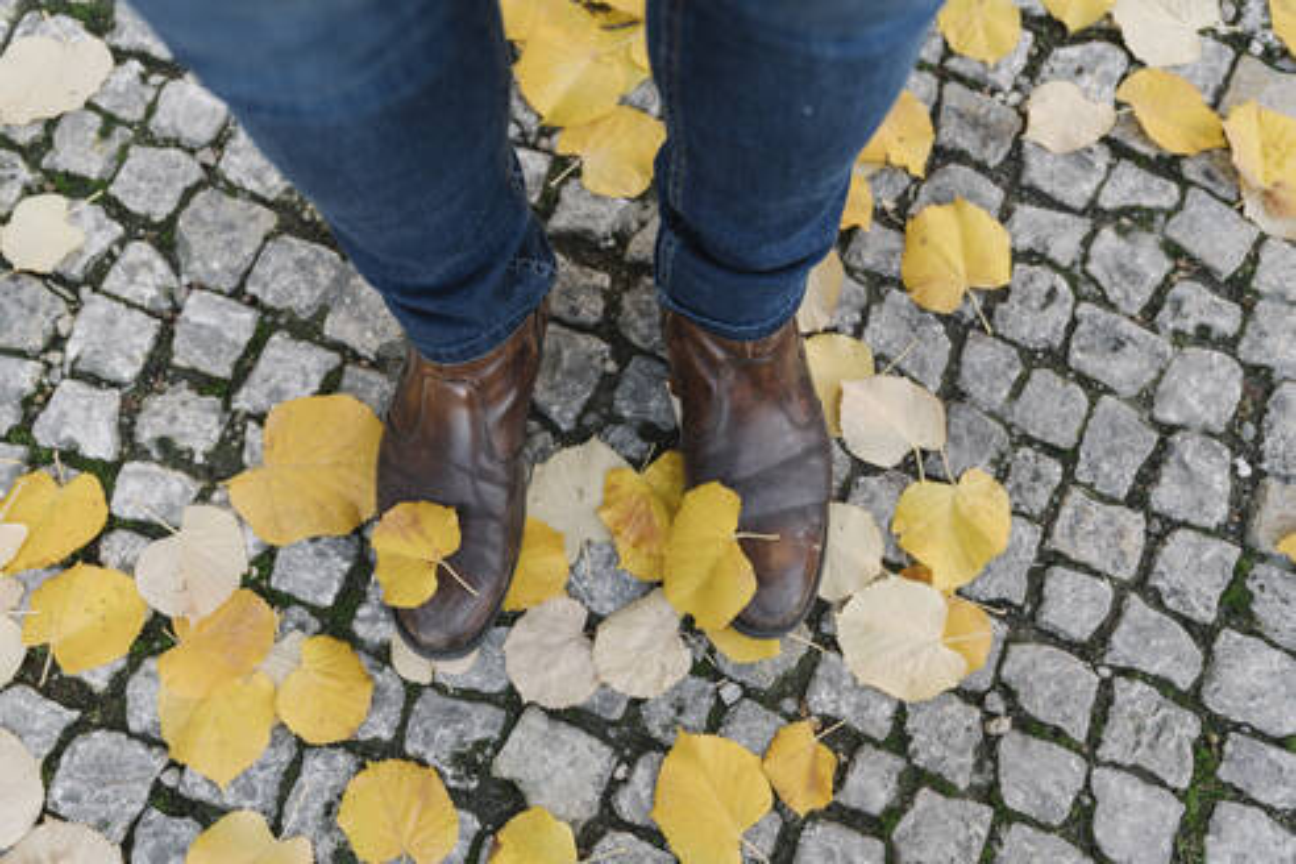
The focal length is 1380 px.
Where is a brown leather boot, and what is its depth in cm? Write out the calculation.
Position in the image: (467, 478)
Opposite edges: (449, 657), (478, 359)
Size in the image = sqrt((478 - 449)**2 + (657 - 359)**2) = 299 px
Physical size ~ 19.8 cm
Depth = focal length * physical size / size in the image = 1380 * 19.8 / 299 = 91.4 cm
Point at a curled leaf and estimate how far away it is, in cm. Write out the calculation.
Position in the image: (412, 551)
Opposite edges: (393, 604), (430, 504)
Size in the image = sqrt((430 - 393)**2 + (604 - 504)**2) = 107 px
Physical size ~ 7.0 cm
Depth = focal length * physical size / size in the image = 1380 * 7.0 / 107 = 90.3 cm
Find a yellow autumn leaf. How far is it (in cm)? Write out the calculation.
Position in the image: (312, 470)
Opposite edges: (259, 536), (362, 404)
Size in the image = sqrt((362 - 259)**2 + (536 - 404)**2) = 167 px
Physical size ~ 11.7 cm
Depth = focal length * physical size / size in the image = 1380 * 11.7 / 167 = 96.7 cm
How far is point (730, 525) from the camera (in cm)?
91.7
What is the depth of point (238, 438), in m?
0.982
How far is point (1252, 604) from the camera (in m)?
0.959
